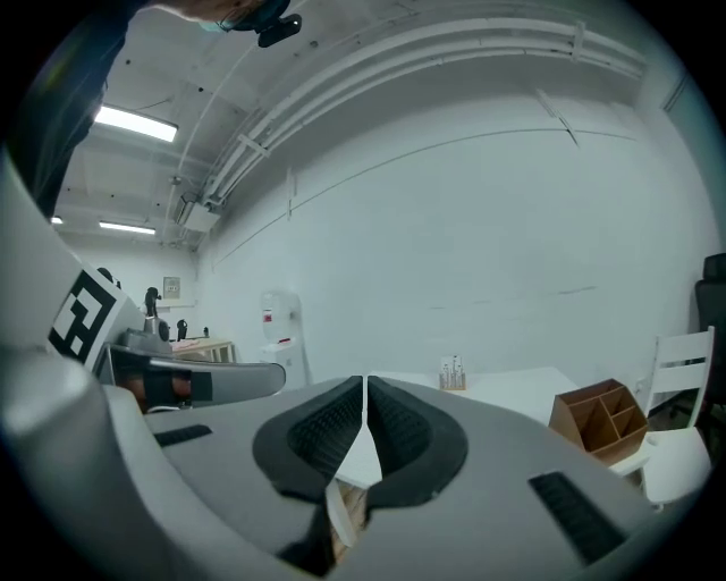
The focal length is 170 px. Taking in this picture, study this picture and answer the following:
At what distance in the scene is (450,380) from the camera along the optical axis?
592mm

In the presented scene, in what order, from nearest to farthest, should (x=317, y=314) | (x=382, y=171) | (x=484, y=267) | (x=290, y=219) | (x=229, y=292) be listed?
(x=484, y=267) → (x=382, y=171) → (x=317, y=314) → (x=290, y=219) → (x=229, y=292)

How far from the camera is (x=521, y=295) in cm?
70.8

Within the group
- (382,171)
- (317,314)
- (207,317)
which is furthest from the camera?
(207,317)

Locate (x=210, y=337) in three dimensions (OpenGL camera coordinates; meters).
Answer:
(-3.187, -0.970, -2.746)

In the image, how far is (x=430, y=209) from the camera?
94.3 centimetres

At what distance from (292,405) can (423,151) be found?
1.410m

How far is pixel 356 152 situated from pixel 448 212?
37.59 inches

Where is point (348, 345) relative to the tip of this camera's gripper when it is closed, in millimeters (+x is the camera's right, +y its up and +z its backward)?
(-111, -340, -1077)

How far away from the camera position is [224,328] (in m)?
2.365

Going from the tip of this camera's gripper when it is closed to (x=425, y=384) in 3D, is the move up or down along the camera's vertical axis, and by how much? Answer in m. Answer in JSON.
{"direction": "down", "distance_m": 0.357}

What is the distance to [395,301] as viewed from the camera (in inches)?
40.78

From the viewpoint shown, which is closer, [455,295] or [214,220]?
[455,295]

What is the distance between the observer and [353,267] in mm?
1183

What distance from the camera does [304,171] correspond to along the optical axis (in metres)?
1.506

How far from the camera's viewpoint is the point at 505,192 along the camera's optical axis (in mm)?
732

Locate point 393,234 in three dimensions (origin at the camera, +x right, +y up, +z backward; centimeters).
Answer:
(17.6, 35.8, -105.2)

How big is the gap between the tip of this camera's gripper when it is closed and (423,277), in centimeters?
92.9

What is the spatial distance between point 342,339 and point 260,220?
5.842 feet

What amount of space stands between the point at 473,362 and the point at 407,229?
86.3 centimetres

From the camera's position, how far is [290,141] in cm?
170.7

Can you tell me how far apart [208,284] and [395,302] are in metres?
4.004

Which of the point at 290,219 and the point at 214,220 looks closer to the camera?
the point at 290,219

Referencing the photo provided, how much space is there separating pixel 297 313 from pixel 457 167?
64.17 inches

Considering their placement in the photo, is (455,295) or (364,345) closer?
(455,295)

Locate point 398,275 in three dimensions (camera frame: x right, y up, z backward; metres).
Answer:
(0.203, 0.093, -1.030)

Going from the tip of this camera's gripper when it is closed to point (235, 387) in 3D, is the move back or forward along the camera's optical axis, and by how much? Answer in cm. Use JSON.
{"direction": "back", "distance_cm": 2.1}
